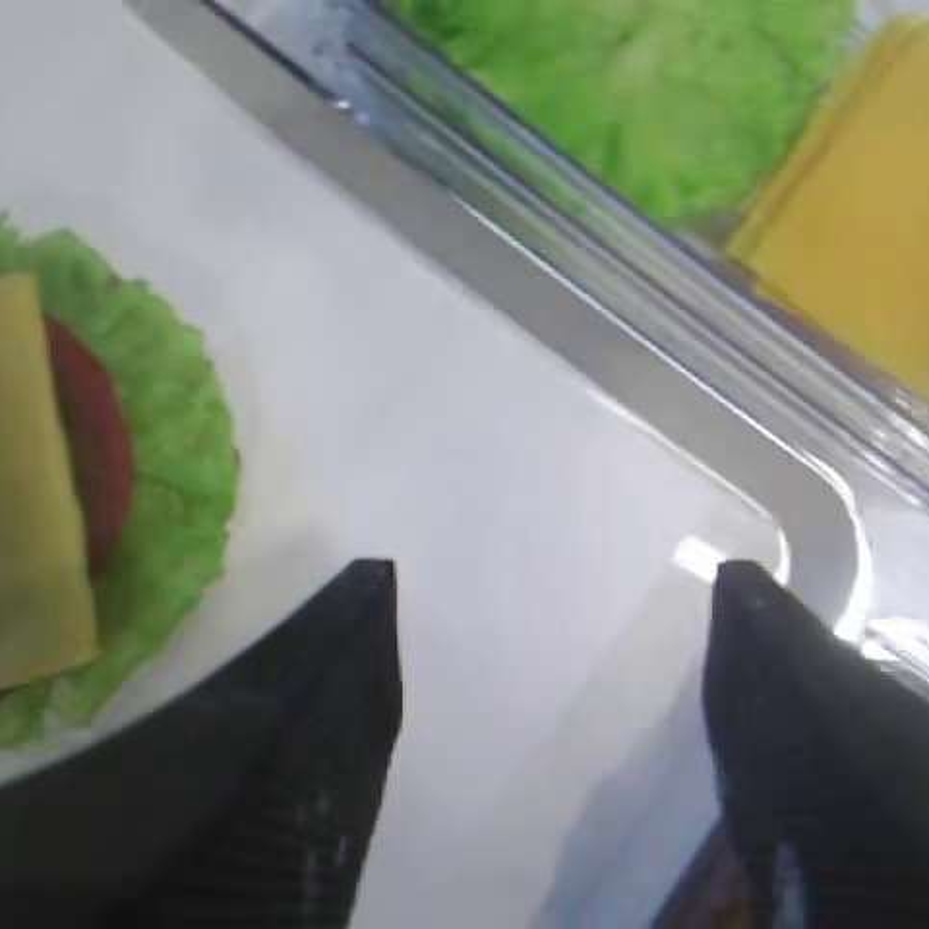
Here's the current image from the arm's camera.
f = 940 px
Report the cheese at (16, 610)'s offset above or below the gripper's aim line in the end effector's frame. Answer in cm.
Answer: down 3.3cm
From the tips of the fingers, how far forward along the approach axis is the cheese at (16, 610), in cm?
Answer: 5.9cm
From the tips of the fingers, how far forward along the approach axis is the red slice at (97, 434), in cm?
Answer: 8.6cm
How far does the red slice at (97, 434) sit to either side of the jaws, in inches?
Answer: left 3.9in
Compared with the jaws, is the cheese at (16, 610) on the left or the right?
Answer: left
